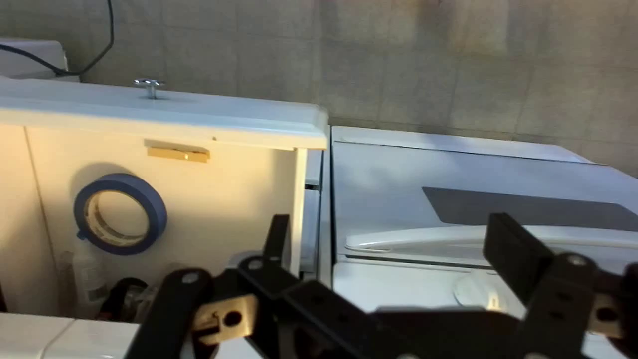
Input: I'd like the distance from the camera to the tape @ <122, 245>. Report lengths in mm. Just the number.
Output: 481
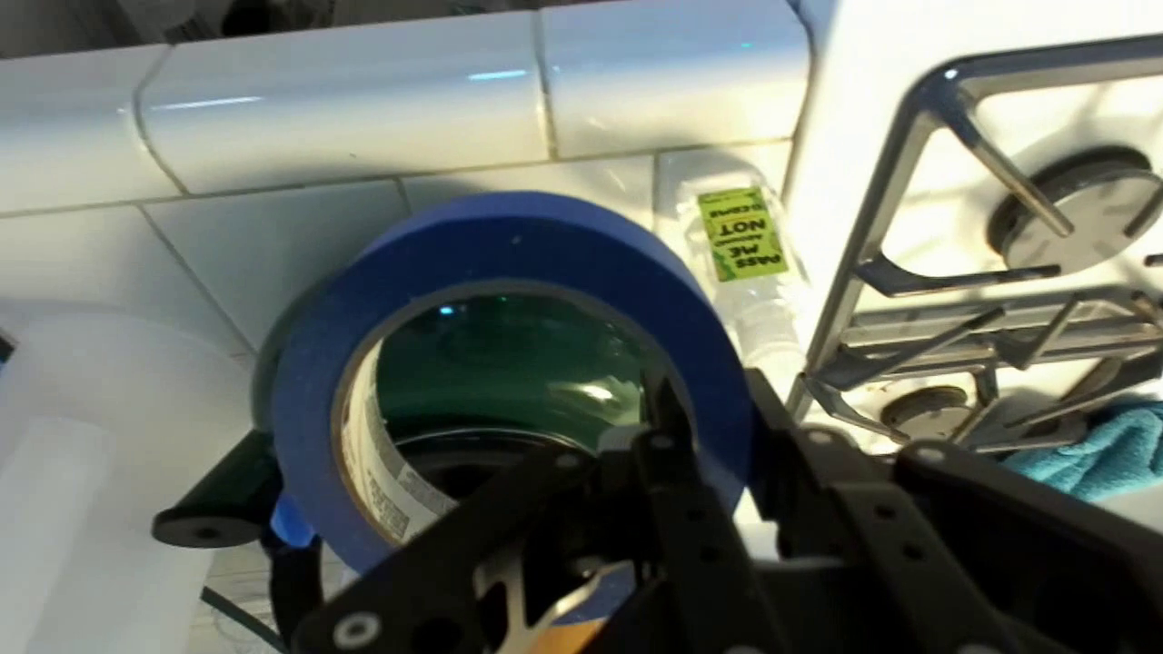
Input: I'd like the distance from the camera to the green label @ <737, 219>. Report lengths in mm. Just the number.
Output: 287
